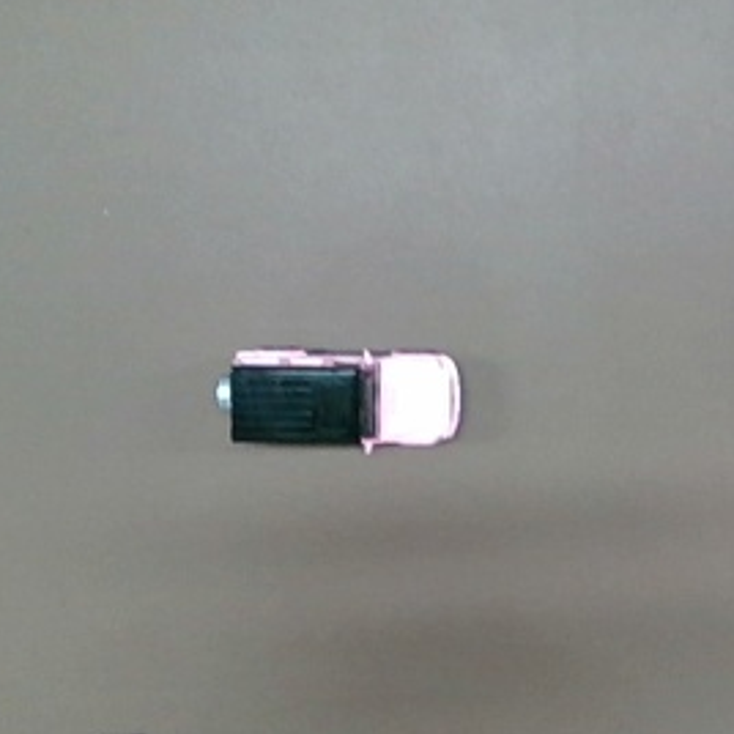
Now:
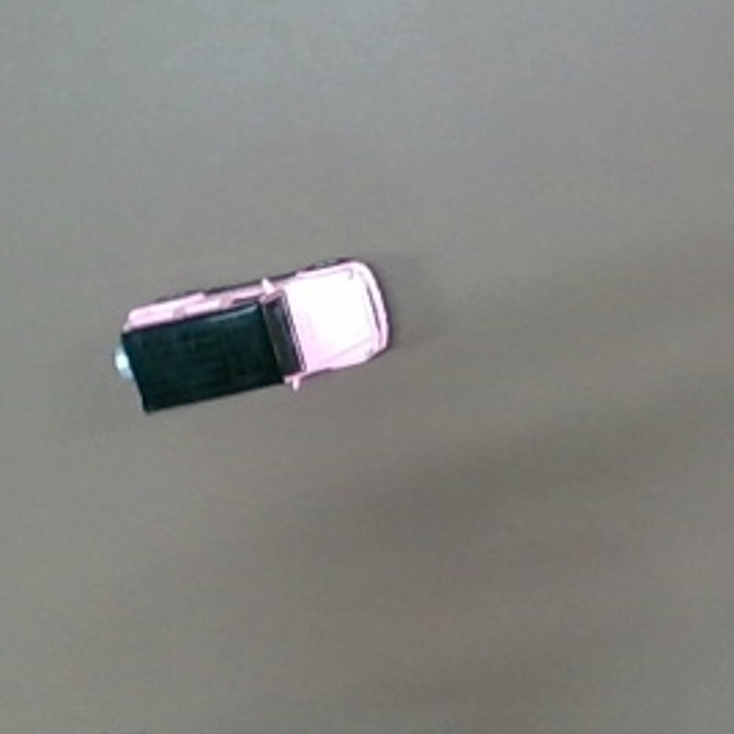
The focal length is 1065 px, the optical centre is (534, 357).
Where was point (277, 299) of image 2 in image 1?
[373, 370]
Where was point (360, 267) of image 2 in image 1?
[448, 360]
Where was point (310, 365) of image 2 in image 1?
[384, 435]
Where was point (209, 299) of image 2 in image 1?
[312, 357]
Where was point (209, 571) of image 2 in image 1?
[238, 603]
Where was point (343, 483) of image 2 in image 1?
[381, 550]
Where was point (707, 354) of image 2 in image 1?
[731, 510]
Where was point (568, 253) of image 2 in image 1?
[630, 392]
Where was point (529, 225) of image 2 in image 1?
[603, 360]
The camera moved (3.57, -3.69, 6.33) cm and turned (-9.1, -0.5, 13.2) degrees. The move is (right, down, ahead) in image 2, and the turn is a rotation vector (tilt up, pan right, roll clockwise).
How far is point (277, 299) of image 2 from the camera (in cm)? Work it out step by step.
Match in image 1: (373, 370)
Lens distortion: small
With the camera's turn undone = (373, 370) rotated by (9.1, 0.5, -13.2) degrees = (369, 237)
Disparity in x = 369 − 277 = 92 px
Pixels from centre = 369 − 534 = -165 px
Depth = (focal length × move right − pixels from centre × move ahead) ÷ disparity = (1065 × 3.57 − (-165) × 6.33) ÷ 92 = (3802.05 − (-1044.45)) ÷ 92 = 4846.5 ÷ 92 = 52.7 cm
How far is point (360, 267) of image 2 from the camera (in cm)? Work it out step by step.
Match in image 1: (448, 360)
Lens distortion: small
With the camera's turn undone = (448, 360) rotated by (9.1, 0.5, -13.2) degrees = (440, 210)
Disparity in x = 440 − 360 = 80 px
Pixels from centre = 440 − 534 = -94 px
Depth = (focal length × move right − pixels from centre × move ahead) ÷ disparity = (1065 × 3.57 − (-94) × 6.33) ÷ 80 = (3802.05 − (-595.02)) ÷ 80 = 4397.07 ÷ 80 = 55.0 cm
